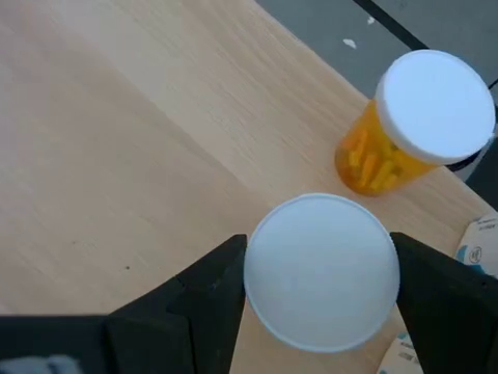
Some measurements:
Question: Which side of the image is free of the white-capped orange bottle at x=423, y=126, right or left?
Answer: Left.

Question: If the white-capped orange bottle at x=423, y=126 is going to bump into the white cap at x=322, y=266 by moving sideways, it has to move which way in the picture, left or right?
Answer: Left.

